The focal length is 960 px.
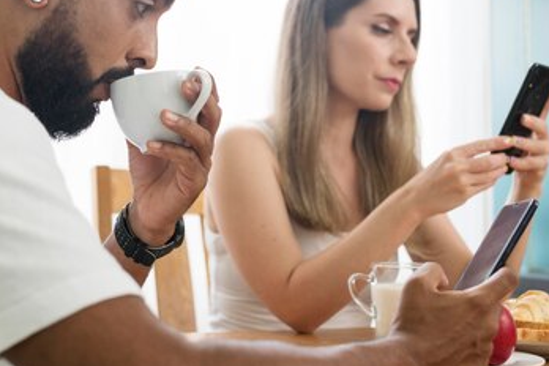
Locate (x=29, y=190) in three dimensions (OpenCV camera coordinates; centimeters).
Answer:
(-16, 0, 63)

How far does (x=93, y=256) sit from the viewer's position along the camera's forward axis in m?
0.64

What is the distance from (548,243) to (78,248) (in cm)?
263

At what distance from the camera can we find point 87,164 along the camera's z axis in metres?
2.57

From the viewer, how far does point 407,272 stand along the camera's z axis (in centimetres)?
117

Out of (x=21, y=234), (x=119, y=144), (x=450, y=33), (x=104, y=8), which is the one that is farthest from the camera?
(x=450, y=33)

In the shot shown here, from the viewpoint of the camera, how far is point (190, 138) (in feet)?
3.68

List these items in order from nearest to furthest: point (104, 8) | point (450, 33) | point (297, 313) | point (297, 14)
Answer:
point (104, 8) < point (297, 313) < point (297, 14) < point (450, 33)

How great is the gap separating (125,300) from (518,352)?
2.31 ft

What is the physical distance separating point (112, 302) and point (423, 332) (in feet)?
0.99

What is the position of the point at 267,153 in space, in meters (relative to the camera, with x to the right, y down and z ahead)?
(-0.01, -0.05, 1.80)

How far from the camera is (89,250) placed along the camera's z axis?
63 cm

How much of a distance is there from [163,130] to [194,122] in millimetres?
40

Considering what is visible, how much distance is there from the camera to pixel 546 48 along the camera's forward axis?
3097 mm

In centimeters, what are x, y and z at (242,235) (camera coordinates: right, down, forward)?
(-6, 9, 168)

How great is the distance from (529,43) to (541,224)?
1.95 ft

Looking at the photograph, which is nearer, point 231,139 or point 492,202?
point 231,139

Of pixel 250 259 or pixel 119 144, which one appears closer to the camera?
pixel 250 259

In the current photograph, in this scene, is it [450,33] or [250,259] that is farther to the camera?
[450,33]

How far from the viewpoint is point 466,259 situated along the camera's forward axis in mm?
1929

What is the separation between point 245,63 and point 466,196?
135 cm

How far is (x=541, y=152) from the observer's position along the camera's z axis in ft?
5.46

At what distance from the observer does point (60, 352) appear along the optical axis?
62 cm
